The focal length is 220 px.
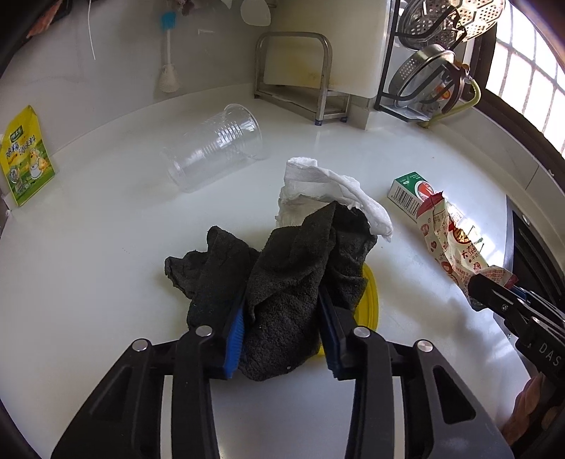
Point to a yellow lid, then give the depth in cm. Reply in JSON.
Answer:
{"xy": [371, 297], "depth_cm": 12.5}

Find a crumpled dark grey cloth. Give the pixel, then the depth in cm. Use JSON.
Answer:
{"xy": [290, 268], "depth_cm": 10.8}

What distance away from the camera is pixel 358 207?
111 millimetres

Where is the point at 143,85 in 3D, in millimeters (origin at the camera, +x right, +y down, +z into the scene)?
(-273, -296, 280)

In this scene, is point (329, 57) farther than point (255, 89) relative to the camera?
No

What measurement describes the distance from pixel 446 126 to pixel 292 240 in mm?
636

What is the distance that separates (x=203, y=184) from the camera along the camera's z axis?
21.4cm

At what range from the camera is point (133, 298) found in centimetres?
12.8

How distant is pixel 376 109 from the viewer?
341mm

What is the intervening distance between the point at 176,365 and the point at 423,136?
598 mm

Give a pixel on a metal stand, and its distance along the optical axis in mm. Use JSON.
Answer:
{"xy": [293, 71], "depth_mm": 321}

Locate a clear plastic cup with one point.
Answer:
(219,145)

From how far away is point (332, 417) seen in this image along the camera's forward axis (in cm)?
9.2

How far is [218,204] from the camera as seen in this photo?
0.20 meters

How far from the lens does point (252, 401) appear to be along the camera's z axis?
0.10 meters

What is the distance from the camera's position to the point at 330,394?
10.2cm

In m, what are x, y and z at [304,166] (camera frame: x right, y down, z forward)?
(0.012, -0.037, 0.110)

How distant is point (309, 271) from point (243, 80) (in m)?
0.50

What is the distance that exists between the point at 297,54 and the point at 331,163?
243 millimetres

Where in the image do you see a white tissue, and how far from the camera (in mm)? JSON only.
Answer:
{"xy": [325, 184], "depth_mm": 111}

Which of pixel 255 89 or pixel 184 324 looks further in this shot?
pixel 255 89

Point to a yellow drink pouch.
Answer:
[25, 155]
